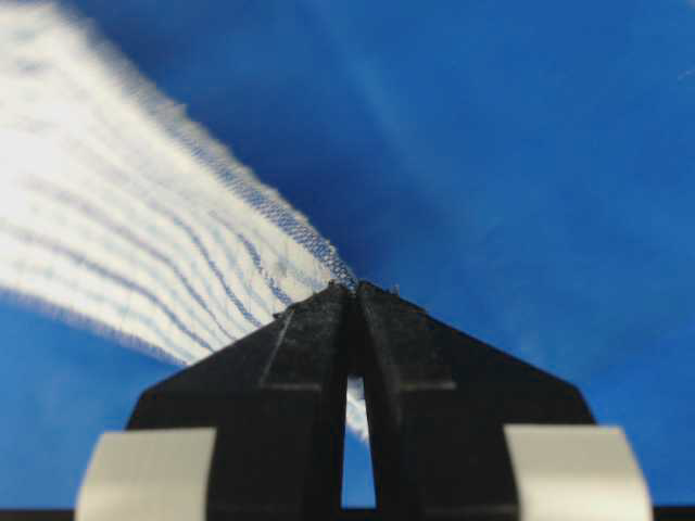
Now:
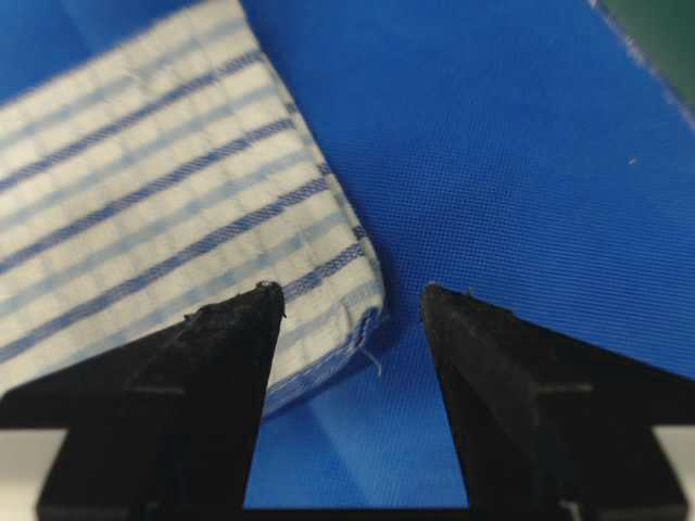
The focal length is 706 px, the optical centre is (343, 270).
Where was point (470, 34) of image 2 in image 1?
out of view
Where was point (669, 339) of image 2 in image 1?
out of view
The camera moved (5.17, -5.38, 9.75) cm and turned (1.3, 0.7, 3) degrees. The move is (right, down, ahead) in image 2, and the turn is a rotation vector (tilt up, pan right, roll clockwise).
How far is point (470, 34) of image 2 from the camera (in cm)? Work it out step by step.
Same point in image 1: out of view, so can't triangulate
Depth by eye: about 26.8 cm
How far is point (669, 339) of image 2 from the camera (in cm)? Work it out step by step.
Same point in image 1: out of view, so can't triangulate
Depth by eye: about 23.4 cm
